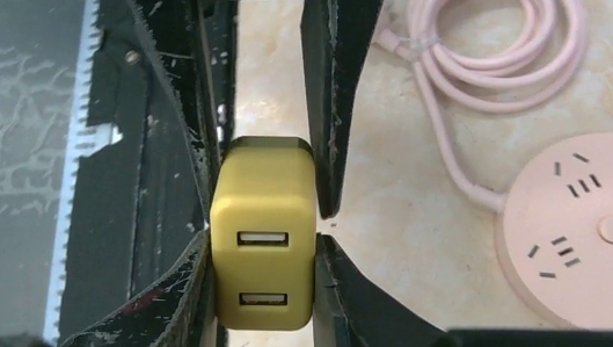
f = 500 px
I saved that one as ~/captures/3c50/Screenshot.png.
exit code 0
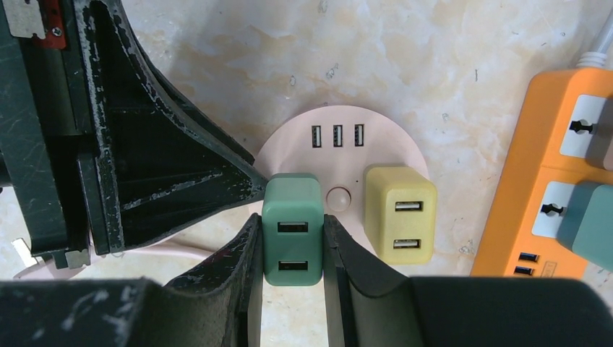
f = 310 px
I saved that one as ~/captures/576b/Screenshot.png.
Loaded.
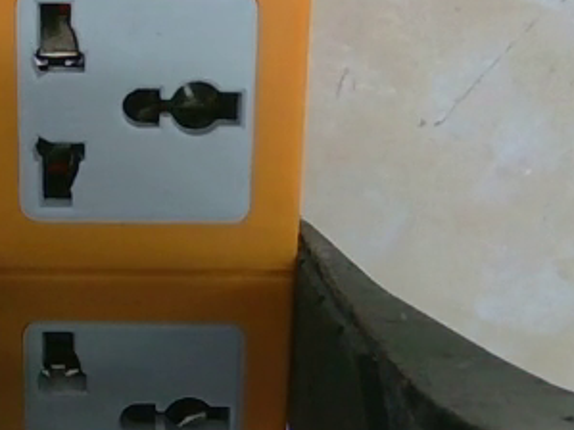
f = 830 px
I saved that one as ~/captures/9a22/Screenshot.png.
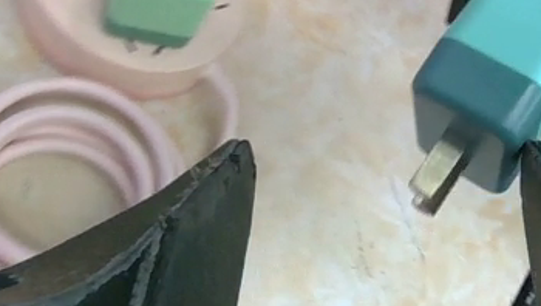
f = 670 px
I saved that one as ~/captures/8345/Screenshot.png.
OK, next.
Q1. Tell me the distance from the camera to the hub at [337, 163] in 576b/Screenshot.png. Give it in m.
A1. 0.179m.

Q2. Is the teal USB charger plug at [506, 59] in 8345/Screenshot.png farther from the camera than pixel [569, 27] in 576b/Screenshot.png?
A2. No.

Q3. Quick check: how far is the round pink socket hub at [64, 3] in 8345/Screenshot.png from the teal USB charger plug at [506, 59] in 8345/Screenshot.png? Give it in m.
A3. 0.246m.

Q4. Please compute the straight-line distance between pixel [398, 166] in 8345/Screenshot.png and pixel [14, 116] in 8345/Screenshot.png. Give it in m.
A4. 0.216m.

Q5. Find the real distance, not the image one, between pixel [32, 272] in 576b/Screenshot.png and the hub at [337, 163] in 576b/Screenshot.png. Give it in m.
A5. 0.225m.

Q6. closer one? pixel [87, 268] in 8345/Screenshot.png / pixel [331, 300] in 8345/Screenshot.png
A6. Pixel [87, 268] in 8345/Screenshot.png.

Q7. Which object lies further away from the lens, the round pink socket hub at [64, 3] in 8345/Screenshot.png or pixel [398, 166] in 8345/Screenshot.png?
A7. Pixel [398, 166] in 8345/Screenshot.png.

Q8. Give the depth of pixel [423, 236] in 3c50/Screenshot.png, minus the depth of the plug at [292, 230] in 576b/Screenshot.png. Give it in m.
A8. 0.184m.

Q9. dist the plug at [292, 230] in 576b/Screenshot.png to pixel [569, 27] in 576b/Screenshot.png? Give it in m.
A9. 0.210m.

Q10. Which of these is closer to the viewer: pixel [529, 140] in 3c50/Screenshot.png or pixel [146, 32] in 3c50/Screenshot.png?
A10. Pixel [146, 32] in 3c50/Screenshot.png.

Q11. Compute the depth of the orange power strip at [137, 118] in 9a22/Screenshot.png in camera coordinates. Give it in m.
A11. 0.115m.

